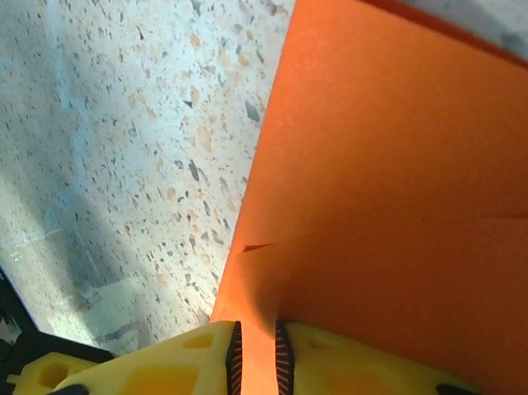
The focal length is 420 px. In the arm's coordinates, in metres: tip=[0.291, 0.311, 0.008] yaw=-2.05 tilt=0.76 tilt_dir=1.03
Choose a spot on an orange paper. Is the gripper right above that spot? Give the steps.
Orange paper: pixel (418, 212)
Where the gripper would land: (262, 339)
Offset right in the picture: about 0.031 m
Offset up in the picture: about 0.043 m
Picture right, in the arm's axes = (cos(yaw), sin(yaw)) = (cos(-2.05), sin(-2.05)) = (-0.461, -0.887)
Picture up, in the arm's axes = (-sin(yaw), cos(yaw)) = (0.887, -0.461)
Move = offset right * picture right + offset up * picture up = 0.031 * (-0.461, -0.887) + 0.043 * (0.887, -0.461) = (0.024, -0.047) m
Target = tip + move = (0.291, 0.311) + (0.024, -0.047) = (0.315, 0.264) m
Distance to move = sqrt(0.024^2 + (-0.047)^2) = 0.053 m
Lined up (within 0.02 m)? 0.053 >= 0.02, so no
